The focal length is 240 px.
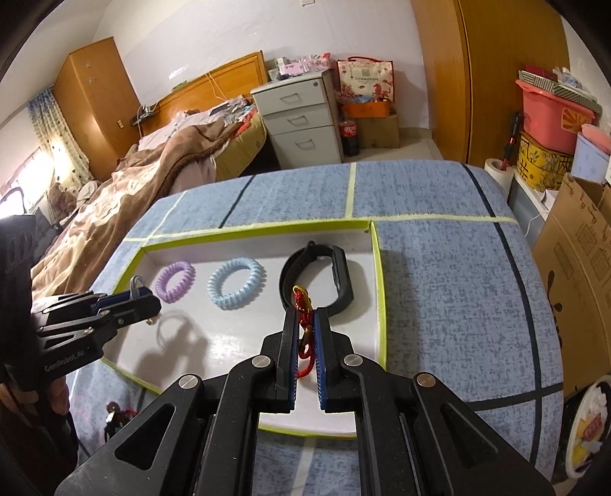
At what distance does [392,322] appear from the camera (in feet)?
0.49

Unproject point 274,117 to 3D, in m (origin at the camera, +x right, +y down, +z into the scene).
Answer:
(-0.161, -0.766, 1.125)

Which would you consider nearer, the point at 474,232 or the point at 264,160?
the point at 474,232

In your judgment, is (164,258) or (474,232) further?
(164,258)

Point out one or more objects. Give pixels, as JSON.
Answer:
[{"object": "black band", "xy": [325, 275]}, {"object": "red knotted bracelet", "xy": [304, 305]}]

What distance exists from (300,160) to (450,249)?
129.2 cm

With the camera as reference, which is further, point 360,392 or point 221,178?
point 221,178

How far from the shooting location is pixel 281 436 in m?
0.12

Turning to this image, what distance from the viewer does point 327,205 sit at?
0.25m

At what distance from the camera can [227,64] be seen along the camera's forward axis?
1.20m

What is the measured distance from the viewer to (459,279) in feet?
0.50

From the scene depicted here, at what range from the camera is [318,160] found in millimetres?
1308

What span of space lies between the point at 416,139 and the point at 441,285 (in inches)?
64.51

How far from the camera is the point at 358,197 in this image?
24.7 cm

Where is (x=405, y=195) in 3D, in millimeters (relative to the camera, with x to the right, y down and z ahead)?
(109, -65, 230)

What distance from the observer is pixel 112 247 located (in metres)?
0.50

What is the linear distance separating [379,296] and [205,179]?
2.869 feet

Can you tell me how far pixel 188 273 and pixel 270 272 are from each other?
0.308 ft
